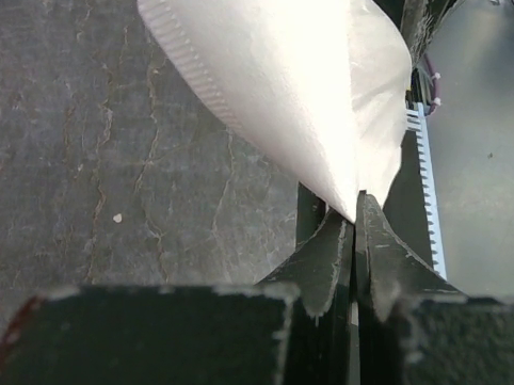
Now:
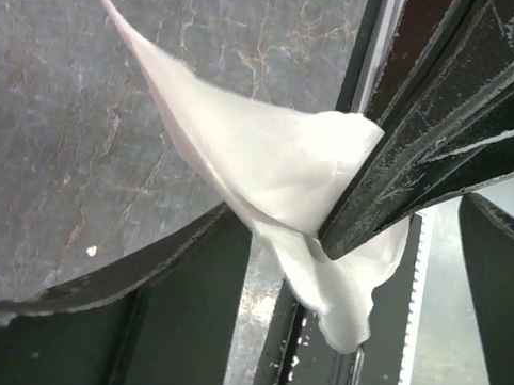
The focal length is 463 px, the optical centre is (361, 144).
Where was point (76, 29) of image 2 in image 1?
[54, 50]
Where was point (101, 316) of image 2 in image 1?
on the gripper
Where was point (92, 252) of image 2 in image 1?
[118, 218]
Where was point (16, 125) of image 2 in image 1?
[25, 134]
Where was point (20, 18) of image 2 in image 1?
[5, 52]
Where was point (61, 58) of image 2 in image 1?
[47, 74]
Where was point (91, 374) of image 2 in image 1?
on the gripper
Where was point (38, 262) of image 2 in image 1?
[75, 235]
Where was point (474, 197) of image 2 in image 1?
moved
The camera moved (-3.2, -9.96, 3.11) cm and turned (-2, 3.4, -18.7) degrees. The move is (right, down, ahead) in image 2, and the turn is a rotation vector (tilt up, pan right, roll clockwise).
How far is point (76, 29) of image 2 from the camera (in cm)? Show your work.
In image 1: (54, 50)
Lens distortion: small
Without the rotation = (54, 50) rotated by (2, -3.4, 18.7) degrees = (62, -74)
Disparity in y = -74 − 29 = -103 px
Pixels from centre = -74 − 144 = -218 px
Depth = (focal length × move down − pixels from centre × move ahead) / disparity = (463 × (-9.96) − (-218) × 3.11) / (-103) = (-4611.48 − (-677.98)) / (-103) = -3933.5 / (-103) = 38.2 cm
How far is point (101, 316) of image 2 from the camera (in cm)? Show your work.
In image 1: it moves with the camera, so can't triangulate
Estimated depth ≈ 6.0 cm
